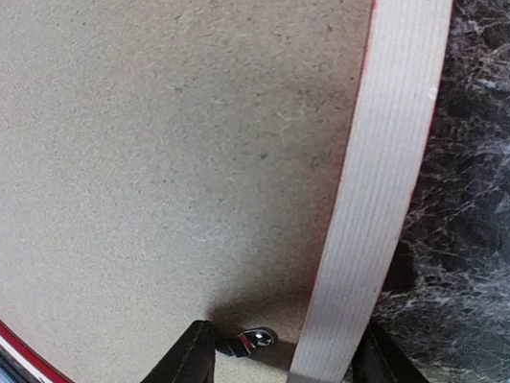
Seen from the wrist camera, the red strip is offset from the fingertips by 16.9cm left.
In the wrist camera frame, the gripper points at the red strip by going down.
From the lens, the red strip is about 14.8cm away.
